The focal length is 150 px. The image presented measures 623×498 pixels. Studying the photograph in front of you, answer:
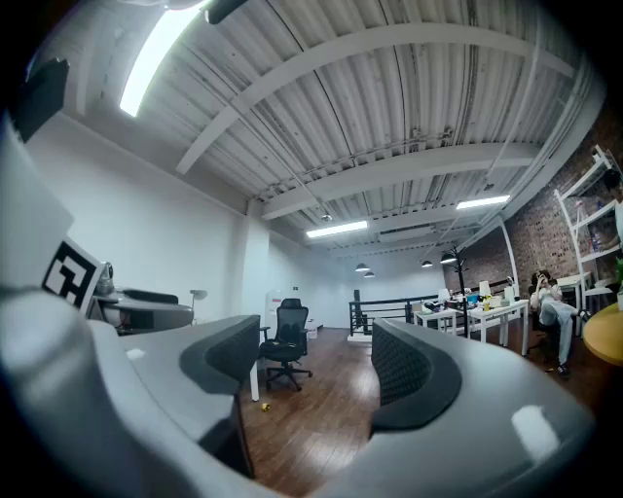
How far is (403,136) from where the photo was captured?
1.399 meters

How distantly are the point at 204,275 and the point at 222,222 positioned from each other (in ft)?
2.944

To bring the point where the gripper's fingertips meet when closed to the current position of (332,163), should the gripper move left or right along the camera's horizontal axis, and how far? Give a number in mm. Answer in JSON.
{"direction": "right", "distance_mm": 251}

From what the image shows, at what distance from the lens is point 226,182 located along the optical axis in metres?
2.179

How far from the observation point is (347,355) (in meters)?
2.337

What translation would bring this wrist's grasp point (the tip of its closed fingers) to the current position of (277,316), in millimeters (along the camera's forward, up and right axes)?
(1994, -1000, -559)

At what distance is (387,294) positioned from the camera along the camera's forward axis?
15.290 ft

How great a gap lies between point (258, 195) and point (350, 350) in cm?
348.5

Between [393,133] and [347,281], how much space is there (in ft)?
15.873

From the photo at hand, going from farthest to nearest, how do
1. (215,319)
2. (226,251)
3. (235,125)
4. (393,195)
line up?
1. (393,195)
2. (226,251)
3. (215,319)
4. (235,125)

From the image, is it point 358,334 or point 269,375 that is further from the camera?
point 358,334

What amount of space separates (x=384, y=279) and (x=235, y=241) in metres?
4.714

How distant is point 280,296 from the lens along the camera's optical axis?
2.750 m

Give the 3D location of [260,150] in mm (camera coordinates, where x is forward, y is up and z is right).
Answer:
(1685, 1297, -724)

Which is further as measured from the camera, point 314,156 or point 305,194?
point 305,194

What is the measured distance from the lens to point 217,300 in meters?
1.895

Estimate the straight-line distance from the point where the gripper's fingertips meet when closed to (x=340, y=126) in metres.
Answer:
1.964

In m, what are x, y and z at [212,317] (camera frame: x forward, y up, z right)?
(1.762, -1.008, -1.474)

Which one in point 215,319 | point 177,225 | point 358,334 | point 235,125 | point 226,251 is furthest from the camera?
point 358,334

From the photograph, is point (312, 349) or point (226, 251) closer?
point (226, 251)

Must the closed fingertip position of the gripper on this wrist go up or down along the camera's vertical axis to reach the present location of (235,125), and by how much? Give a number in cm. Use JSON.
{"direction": "up", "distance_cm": 146.9}

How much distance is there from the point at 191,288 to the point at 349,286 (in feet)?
15.886

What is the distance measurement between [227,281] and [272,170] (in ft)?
6.105

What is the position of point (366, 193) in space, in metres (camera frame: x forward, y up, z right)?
(2.500, 0.993, 0.932)

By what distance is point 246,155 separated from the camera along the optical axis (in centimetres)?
173.1

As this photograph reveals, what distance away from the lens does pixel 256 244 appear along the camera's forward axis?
98.05 inches

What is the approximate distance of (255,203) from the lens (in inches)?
102.27
